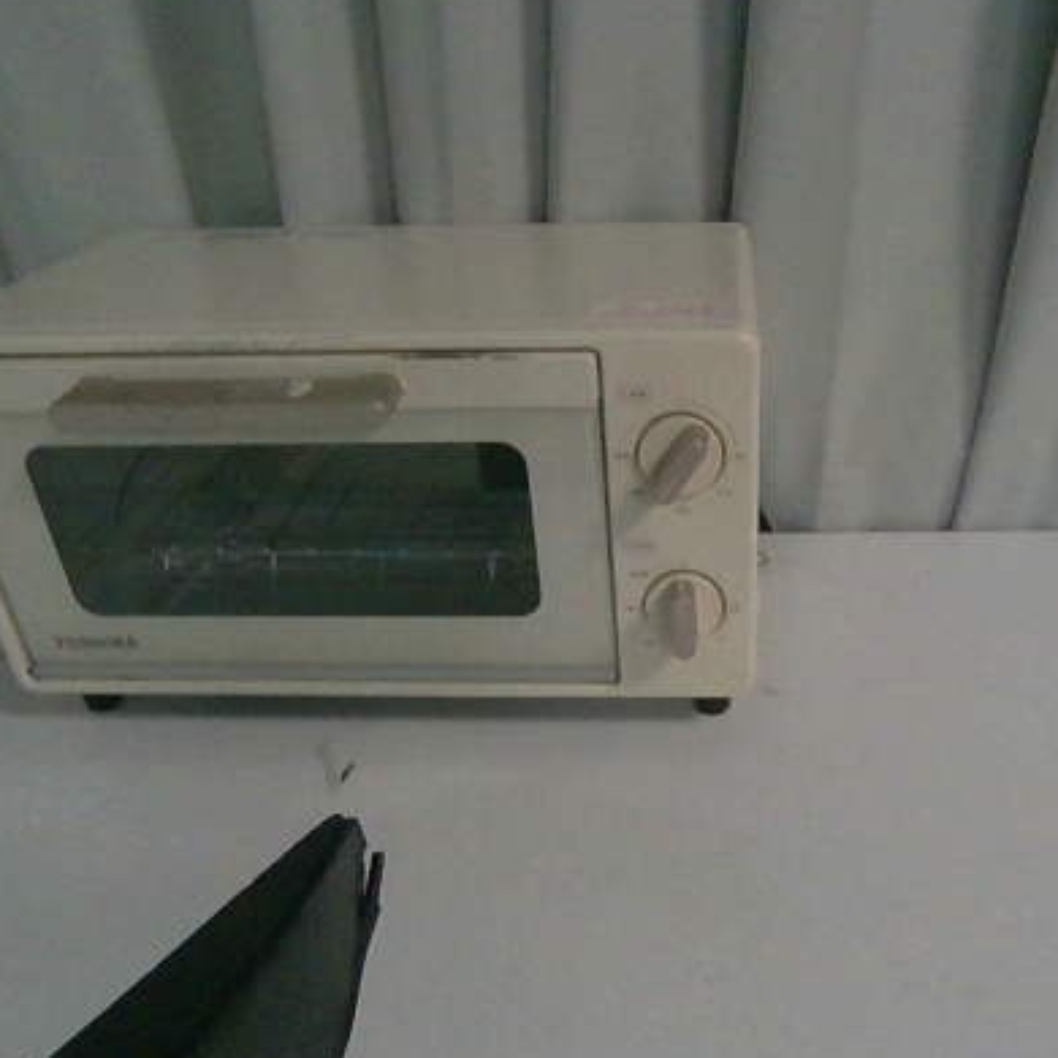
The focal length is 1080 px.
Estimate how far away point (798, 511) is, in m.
0.603
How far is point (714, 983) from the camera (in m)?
0.403
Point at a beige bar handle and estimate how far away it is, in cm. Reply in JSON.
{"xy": [269, 405], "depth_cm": 37.4}
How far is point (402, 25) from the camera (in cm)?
47.1
